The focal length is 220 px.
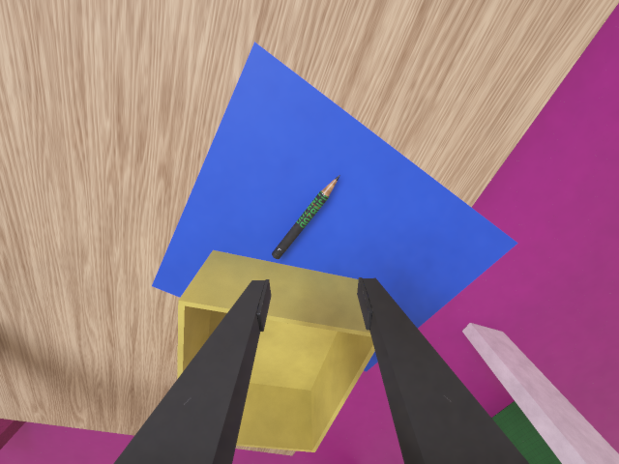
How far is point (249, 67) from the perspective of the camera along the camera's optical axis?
0.190m

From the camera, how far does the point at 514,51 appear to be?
191 mm

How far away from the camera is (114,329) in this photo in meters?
0.323

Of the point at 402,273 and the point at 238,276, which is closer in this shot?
the point at 238,276

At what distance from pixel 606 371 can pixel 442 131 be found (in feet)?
8.072

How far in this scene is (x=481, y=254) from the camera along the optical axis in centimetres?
28.2

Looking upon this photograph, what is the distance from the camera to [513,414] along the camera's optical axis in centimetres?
160.0

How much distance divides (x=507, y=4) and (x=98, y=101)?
0.349 metres

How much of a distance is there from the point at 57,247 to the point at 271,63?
315 millimetres

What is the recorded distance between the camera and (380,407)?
1611mm

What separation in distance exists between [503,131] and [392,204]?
122 millimetres

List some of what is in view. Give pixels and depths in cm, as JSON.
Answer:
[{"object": "bin", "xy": [287, 354], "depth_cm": 35.2}, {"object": "marker", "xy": [304, 219], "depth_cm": 24.2}]

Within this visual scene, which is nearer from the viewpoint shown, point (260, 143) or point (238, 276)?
point (260, 143)

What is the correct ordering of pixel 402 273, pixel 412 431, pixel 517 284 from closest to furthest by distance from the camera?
pixel 412 431
pixel 402 273
pixel 517 284

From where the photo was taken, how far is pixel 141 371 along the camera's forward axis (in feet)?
1.204

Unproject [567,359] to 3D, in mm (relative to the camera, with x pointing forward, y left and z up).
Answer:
(1418, -1624, -802)

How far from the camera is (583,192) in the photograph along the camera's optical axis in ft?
3.030

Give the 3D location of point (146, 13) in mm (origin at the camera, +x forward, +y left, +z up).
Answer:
(174, 126, 169)
